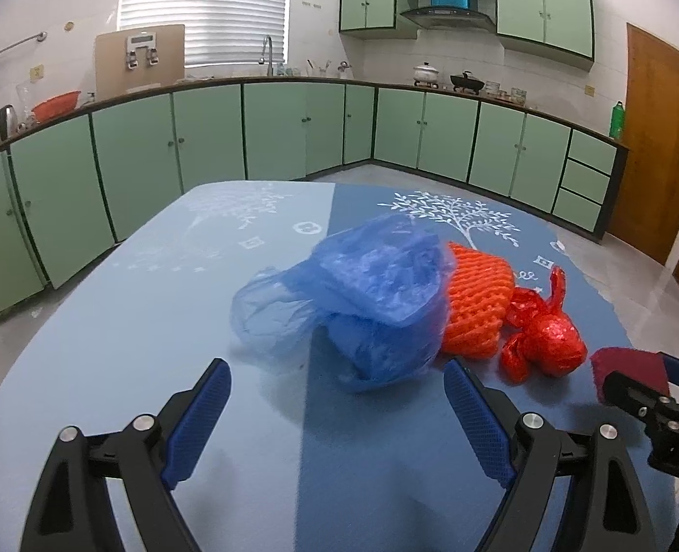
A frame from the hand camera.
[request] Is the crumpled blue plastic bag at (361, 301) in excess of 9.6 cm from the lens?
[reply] Yep.
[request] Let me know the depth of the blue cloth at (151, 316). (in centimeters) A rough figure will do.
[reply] 21
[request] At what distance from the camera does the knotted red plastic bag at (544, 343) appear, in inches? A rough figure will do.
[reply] 6
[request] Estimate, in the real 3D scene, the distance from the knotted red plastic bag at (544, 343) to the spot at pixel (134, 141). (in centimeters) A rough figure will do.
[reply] 161
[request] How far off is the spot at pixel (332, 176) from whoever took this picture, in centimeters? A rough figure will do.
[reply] 224
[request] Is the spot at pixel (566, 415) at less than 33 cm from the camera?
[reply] Yep.
